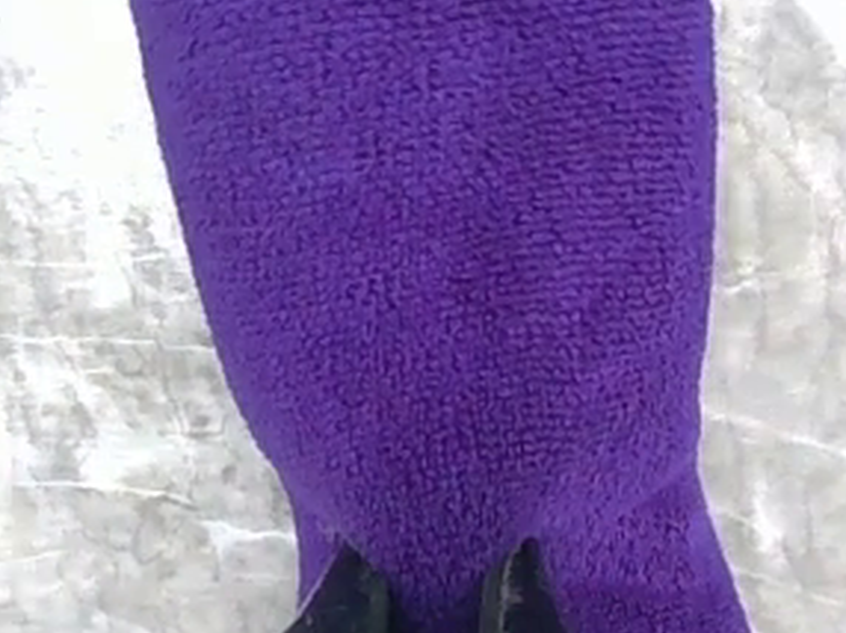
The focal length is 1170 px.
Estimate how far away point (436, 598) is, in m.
0.124
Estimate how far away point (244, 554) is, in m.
0.187
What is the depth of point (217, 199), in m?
0.120
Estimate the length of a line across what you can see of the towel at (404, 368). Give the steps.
Physical size ≈ 5.5 cm
Endpoints: (237, 401), (705, 311)
Size in pixels = √((705 − 237)² + (401 − 311)²) = 477 px
